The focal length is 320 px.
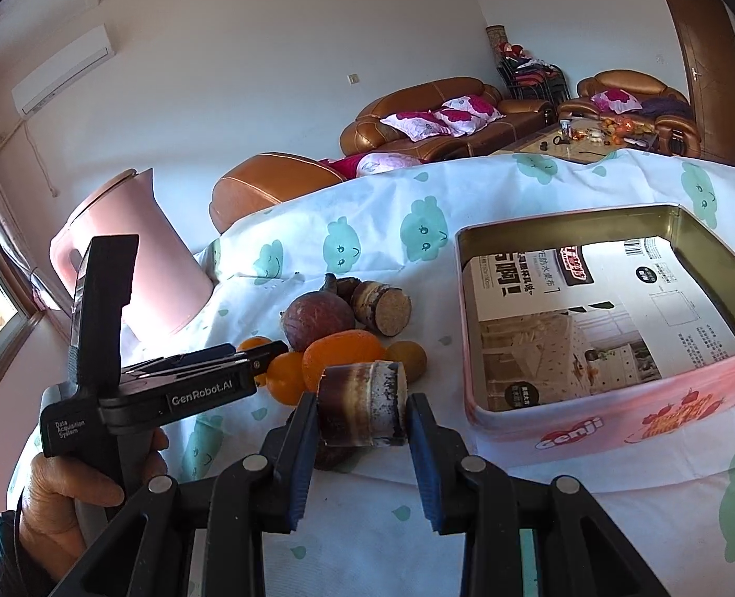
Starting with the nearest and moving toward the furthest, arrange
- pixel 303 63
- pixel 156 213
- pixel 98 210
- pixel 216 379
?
pixel 216 379 → pixel 98 210 → pixel 156 213 → pixel 303 63

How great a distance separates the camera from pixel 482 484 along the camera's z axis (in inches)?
2.54

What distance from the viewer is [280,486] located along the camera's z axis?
0.07 m

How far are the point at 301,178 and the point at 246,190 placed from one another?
244 millimetres

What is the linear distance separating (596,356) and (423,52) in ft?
11.91

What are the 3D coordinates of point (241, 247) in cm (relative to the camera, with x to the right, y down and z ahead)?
(-16.0, -6.7, 38.5)

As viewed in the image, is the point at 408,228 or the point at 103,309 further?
the point at 408,228

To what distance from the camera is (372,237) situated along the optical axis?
1.023ft

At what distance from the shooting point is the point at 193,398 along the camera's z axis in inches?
5.25

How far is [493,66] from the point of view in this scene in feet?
10.23

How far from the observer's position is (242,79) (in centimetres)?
188.3

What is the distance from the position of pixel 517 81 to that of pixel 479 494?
168.92 inches

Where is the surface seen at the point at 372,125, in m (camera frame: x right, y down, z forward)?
(0.045, -1.374, 2.289)

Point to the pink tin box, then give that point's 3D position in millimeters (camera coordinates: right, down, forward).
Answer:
(618, 429), at (109, 54, 98)

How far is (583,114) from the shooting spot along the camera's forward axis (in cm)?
227.2

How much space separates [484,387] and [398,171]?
233 millimetres

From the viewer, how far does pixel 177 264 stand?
368 millimetres
